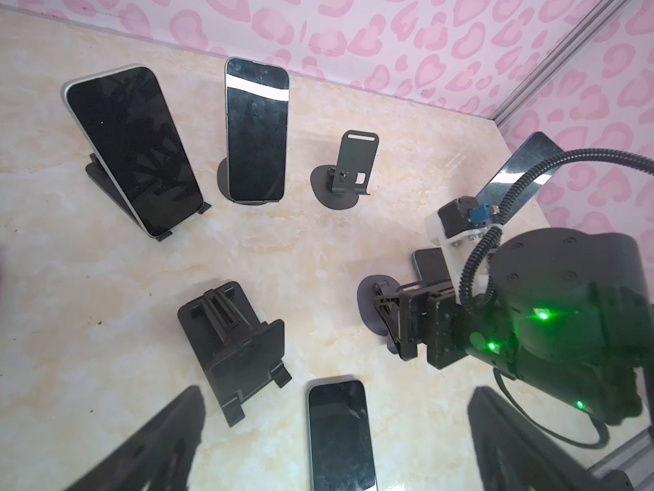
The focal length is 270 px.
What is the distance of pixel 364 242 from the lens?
0.43 m

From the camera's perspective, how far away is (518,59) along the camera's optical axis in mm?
643

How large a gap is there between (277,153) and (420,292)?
23.2 cm

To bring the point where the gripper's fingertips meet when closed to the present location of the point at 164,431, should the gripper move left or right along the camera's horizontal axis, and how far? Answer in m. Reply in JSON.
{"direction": "left", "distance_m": 0.045}

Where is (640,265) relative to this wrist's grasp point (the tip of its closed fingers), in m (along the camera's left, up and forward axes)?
(-0.161, 0.041, 0.043)

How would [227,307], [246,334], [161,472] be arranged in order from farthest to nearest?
[227,307]
[246,334]
[161,472]

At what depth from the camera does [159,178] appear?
28.7cm

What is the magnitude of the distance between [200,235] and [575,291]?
358 millimetres

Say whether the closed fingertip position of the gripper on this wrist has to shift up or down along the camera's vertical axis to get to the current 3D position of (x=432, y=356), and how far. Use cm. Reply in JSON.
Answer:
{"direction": "down", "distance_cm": 4.8}

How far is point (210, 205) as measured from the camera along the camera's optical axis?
0.35 m

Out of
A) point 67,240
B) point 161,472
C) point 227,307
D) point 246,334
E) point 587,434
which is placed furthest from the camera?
point 587,434

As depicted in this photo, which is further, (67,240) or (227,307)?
(67,240)

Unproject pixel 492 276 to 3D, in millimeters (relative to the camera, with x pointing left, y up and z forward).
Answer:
(-108, -19, 176)

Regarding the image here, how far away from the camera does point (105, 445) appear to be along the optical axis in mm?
244

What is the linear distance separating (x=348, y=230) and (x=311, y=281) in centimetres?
10.3

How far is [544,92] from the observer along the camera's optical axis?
26.94 inches

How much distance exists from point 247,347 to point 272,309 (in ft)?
0.37

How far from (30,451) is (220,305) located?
0.17 meters

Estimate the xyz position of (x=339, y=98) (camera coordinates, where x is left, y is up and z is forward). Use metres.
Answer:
(-0.026, 0.279, 0.558)

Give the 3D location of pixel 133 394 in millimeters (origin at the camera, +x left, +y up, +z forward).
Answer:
(181, -131, 264)

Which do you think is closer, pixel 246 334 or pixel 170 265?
pixel 246 334

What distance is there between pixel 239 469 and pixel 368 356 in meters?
0.18

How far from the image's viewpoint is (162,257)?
32.3cm

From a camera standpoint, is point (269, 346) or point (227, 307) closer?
point (269, 346)

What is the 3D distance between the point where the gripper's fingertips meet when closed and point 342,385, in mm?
247

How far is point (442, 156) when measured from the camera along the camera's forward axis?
598 millimetres

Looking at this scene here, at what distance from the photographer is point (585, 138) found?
0.61m
